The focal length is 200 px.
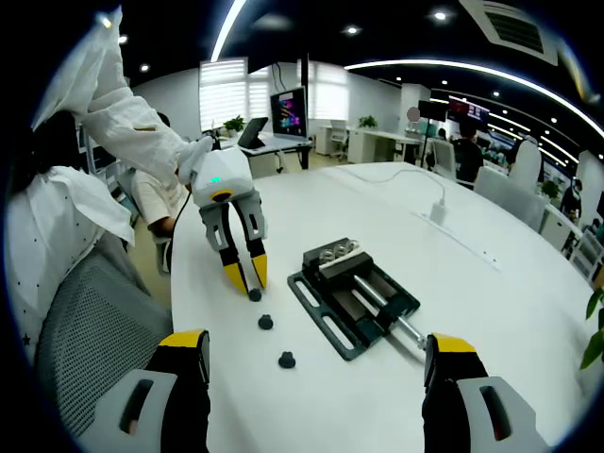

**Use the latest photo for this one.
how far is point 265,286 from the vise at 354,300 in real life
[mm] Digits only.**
130

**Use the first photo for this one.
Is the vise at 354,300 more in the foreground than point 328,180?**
yes

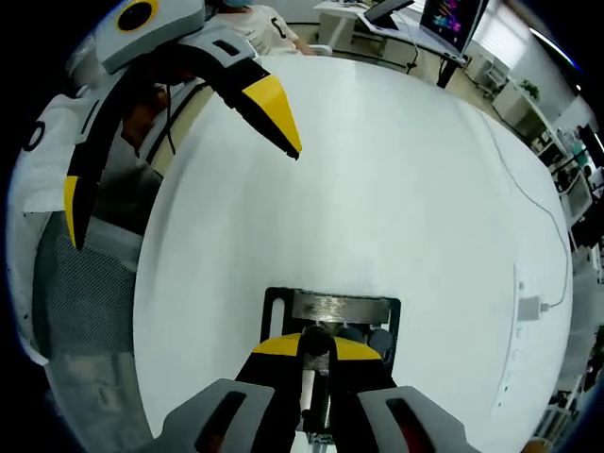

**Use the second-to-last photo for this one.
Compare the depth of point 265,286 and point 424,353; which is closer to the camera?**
point 424,353

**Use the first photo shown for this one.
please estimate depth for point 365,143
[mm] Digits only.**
3444

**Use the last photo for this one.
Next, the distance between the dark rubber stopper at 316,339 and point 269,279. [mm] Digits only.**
94

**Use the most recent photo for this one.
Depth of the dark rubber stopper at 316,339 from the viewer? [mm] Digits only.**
115

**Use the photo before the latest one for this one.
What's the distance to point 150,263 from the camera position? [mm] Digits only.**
1315

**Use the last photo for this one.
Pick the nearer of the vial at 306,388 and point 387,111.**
vial at 306,388

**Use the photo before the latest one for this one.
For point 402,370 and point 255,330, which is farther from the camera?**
point 255,330

